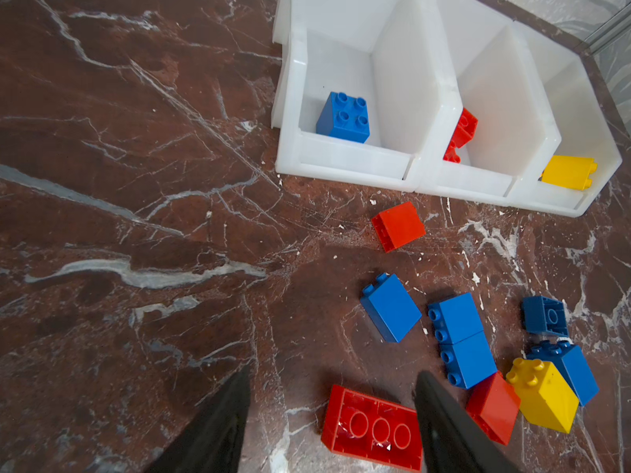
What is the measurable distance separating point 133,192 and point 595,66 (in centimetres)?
86.6

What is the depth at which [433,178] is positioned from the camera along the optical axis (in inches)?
8.70

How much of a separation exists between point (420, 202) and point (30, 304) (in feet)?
0.94

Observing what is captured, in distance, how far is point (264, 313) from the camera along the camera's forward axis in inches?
7.34

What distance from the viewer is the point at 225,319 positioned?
0.18 m

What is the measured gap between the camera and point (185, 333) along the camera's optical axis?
169 millimetres

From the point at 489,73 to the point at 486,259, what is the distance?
0.20 metres

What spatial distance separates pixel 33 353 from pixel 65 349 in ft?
0.04

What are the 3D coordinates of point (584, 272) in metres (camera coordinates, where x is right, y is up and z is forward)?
(0.344, -0.043, 0.318)

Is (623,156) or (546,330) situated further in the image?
(623,156)

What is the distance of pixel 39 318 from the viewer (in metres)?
0.15

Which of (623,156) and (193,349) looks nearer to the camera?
(193,349)

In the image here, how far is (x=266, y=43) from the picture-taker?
25.5cm

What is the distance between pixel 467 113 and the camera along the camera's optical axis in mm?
284

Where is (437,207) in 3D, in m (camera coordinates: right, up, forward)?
(0.127, 0.027, 0.267)

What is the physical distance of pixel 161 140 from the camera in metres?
0.20

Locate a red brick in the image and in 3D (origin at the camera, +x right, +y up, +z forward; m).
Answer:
(373, 428), at (0.038, -0.116, 0.171)

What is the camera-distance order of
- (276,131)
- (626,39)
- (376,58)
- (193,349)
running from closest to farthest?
(193,349), (276,131), (376,58), (626,39)
